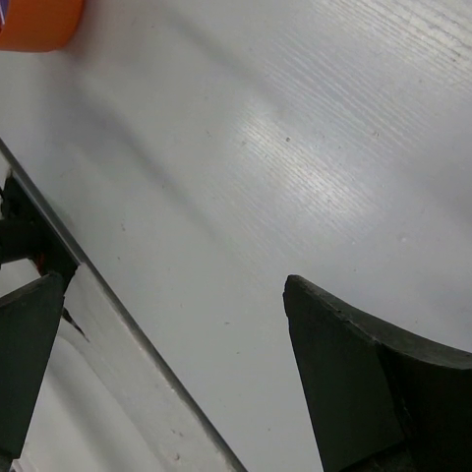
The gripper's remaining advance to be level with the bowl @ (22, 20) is 12.3 inches.
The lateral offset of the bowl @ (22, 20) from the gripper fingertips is 6.1 inches left.
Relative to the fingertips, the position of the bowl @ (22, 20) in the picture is higher.
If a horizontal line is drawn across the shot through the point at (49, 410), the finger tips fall above it.
